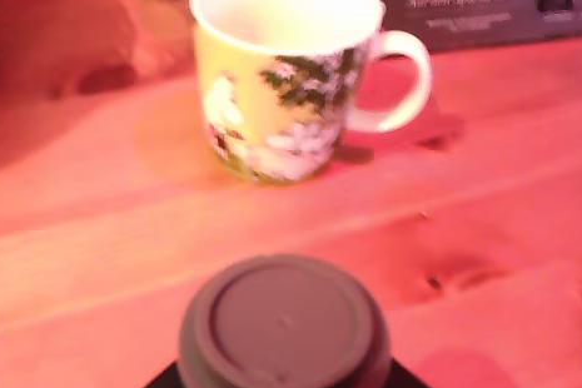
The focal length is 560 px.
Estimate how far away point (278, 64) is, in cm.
22.1
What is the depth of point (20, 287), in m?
0.23
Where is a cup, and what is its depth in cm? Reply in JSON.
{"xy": [288, 35], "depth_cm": 29.1}
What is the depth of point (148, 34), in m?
0.37
